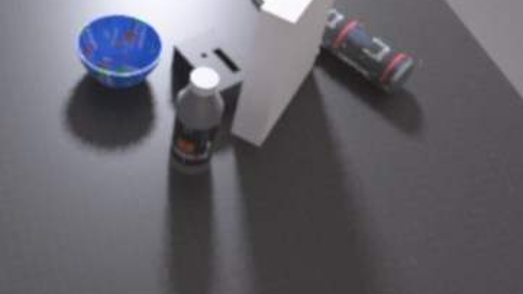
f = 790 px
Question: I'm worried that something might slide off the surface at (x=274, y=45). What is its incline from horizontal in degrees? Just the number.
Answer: 90

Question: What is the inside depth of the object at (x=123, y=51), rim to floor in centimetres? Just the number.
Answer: 5.0

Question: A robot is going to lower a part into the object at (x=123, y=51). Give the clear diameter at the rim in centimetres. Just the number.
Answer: 10.7

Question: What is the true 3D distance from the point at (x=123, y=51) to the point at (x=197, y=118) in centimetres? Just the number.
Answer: 22.7

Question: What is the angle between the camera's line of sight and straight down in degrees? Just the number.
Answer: 40

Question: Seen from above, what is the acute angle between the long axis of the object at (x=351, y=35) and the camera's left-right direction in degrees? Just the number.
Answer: 42

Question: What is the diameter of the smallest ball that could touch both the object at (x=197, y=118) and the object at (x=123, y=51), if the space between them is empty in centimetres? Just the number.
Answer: 8.1

